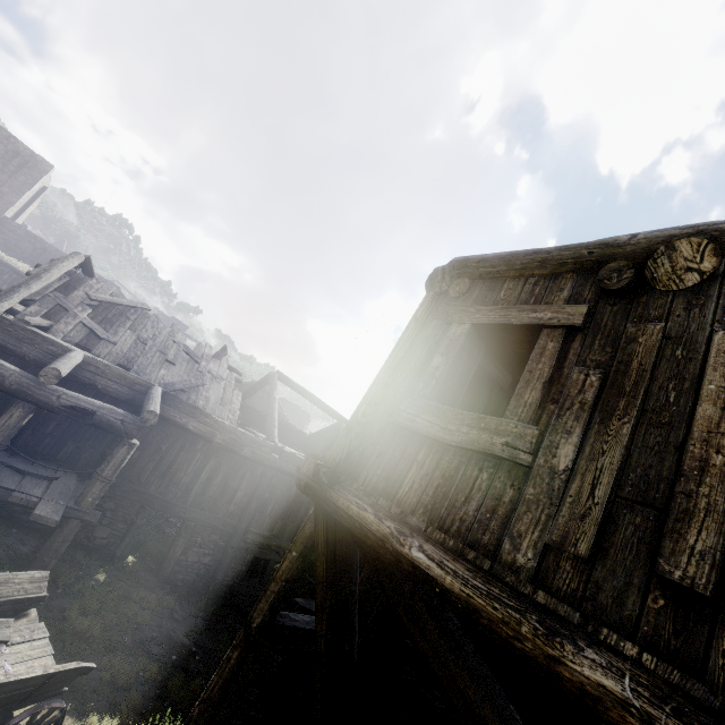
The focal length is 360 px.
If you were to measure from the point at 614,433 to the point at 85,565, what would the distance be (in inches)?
507

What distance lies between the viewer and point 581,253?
3.24 meters

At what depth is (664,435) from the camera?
2158 millimetres

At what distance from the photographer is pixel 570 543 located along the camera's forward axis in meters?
2.08

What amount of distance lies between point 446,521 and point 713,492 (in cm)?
149

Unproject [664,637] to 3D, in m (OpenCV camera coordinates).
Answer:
(1.41, 1.28, 1.69)

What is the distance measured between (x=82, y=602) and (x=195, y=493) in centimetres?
409

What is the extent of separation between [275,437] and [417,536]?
1250 centimetres

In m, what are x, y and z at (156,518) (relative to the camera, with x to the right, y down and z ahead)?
(-8.48, 6.42, 14.95)

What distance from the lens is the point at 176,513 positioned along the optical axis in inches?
463

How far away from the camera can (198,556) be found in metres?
12.1

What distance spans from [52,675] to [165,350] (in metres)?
10.6

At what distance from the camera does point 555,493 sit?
2281 millimetres

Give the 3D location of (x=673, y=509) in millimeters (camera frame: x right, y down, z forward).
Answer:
(1602, 756, 1867)

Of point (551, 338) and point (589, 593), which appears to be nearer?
point (589, 593)

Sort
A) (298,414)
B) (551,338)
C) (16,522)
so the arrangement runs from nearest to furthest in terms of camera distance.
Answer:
(551,338)
(16,522)
(298,414)

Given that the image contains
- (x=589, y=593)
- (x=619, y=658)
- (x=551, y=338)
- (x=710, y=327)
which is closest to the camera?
(x=619, y=658)

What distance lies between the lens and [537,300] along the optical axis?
3352 millimetres

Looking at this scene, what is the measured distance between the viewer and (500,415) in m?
5.39

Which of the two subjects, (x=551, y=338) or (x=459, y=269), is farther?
(x=459, y=269)

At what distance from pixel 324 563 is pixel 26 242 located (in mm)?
43216

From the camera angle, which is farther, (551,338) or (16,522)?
(16,522)

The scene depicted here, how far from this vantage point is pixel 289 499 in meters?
14.0
